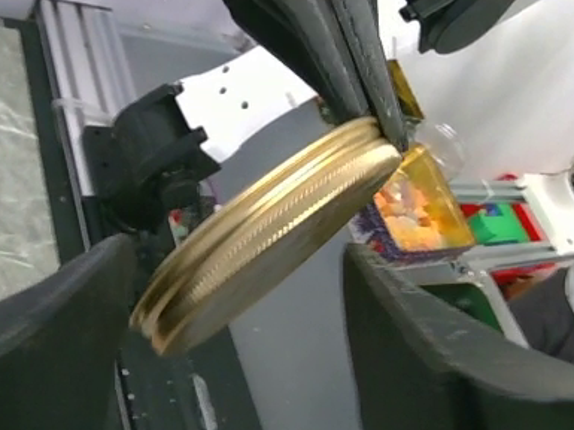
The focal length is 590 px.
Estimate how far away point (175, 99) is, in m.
0.48
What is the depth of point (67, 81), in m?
0.64
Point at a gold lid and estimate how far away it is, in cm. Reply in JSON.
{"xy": [264, 233], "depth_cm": 11.9}
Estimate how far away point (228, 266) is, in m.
0.12
